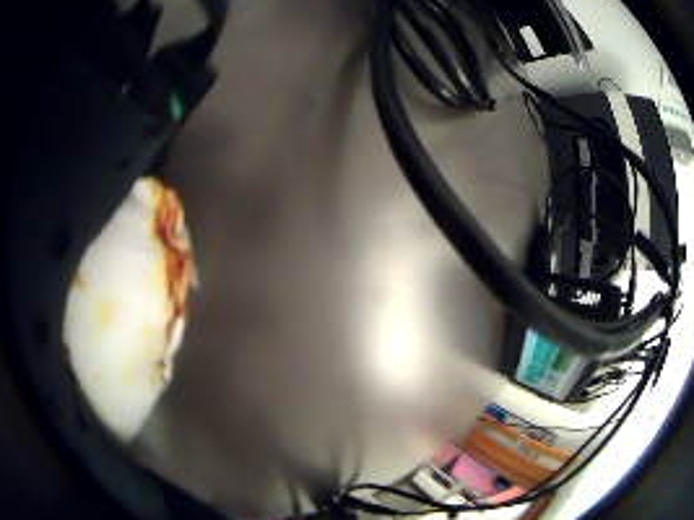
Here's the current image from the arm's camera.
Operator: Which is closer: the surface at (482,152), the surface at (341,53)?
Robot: surface at (341,53)
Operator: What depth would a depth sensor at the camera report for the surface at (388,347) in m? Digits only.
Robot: 0.080
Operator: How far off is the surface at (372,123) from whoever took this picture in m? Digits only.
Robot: 0.060
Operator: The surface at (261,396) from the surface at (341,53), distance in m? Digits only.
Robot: 0.135
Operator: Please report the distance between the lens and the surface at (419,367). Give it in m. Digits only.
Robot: 0.091
